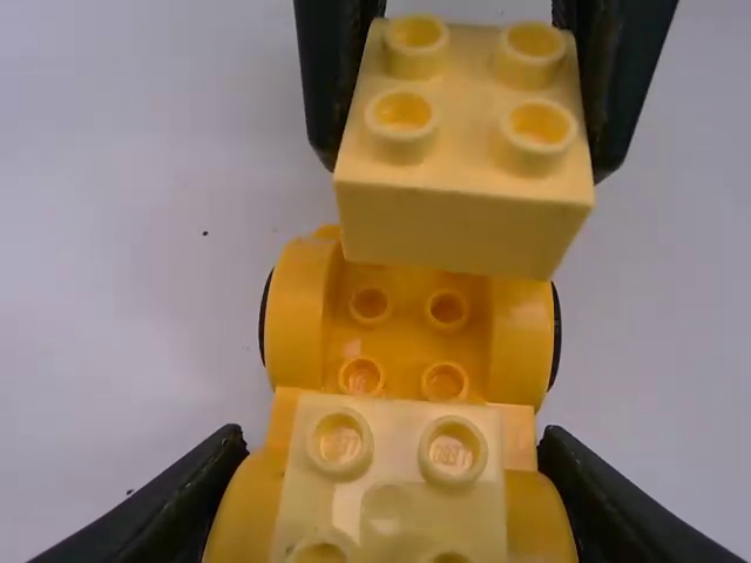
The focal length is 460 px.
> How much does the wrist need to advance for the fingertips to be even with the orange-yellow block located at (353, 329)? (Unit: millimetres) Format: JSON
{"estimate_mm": 11}
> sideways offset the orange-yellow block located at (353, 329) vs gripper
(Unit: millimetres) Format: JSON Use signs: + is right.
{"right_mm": -7}
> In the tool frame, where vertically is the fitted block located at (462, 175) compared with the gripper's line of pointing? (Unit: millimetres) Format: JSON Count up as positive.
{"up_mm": 60}
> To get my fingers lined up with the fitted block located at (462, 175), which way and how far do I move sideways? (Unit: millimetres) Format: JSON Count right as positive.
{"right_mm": 9}
